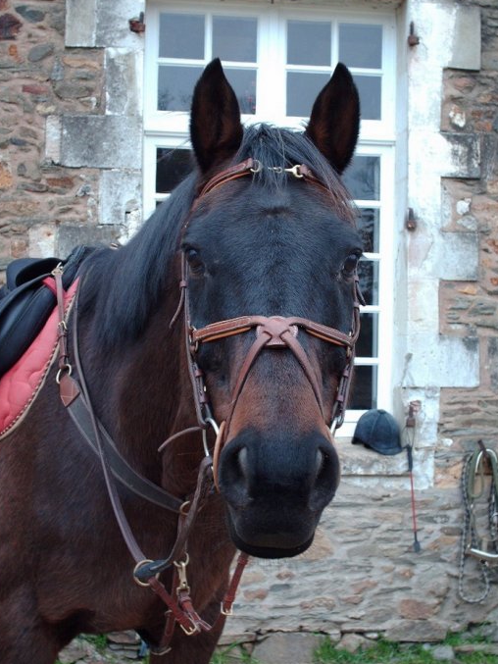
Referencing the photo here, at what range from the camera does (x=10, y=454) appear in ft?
8.28

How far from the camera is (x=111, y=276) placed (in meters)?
2.58

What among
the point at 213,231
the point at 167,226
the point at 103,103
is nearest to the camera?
the point at 213,231

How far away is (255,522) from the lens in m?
1.64

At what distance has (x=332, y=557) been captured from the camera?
16.4 ft

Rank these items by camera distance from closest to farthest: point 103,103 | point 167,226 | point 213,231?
point 213,231
point 167,226
point 103,103

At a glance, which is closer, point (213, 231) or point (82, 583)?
point (213, 231)

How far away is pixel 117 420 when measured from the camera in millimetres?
2393

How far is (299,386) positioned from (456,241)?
3.69 meters

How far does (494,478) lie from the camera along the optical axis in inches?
197

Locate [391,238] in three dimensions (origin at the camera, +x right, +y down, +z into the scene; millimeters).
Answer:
(930, -607, 5360)

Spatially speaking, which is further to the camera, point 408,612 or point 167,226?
point 408,612

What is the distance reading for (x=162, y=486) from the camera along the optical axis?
2319mm

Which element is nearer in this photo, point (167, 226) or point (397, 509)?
point (167, 226)

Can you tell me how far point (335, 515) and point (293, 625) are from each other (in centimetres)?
69

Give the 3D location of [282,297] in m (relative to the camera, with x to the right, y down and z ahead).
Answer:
(0.07, -0.07, 1.77)

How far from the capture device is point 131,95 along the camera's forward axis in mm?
4906

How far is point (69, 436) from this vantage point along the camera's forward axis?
243 cm

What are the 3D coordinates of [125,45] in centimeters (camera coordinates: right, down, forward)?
(-73, -171, 492)

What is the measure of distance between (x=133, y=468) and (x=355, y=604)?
10.2 ft

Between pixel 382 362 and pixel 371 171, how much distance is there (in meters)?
1.28

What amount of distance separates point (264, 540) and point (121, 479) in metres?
0.75

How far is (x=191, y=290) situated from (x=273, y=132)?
49cm
